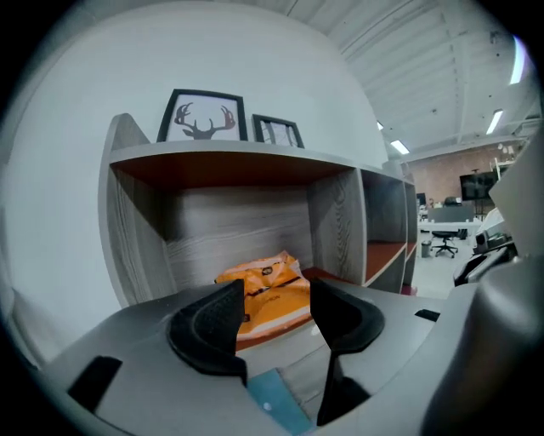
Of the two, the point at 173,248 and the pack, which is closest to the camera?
the pack
